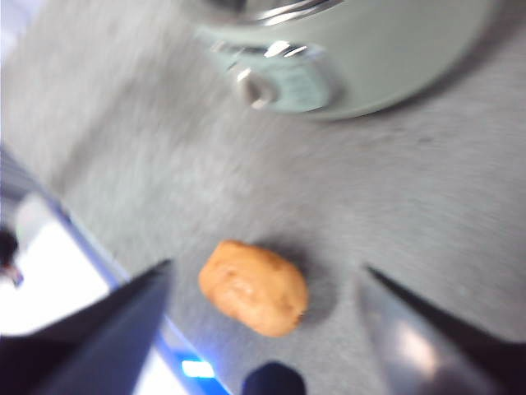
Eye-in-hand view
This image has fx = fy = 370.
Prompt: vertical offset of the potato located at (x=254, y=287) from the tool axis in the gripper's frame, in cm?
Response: down: 8.6 cm

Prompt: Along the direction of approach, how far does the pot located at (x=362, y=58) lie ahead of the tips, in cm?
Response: 14.4 cm

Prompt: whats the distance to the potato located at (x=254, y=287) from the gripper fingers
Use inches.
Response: 5.5 in

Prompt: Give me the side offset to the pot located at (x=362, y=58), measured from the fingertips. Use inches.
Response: right: 2.4 in

